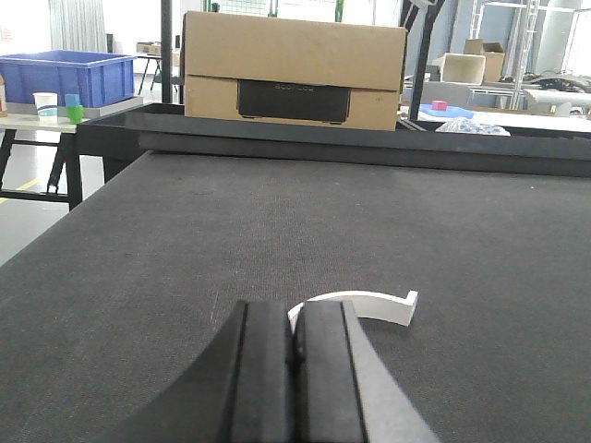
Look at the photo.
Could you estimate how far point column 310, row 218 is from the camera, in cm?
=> 65
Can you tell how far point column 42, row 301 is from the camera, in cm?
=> 42
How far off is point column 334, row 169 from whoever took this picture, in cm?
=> 93
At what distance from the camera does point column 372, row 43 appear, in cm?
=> 94
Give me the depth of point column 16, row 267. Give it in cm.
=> 48
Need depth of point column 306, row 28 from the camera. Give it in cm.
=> 93
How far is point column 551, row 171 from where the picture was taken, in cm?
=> 100
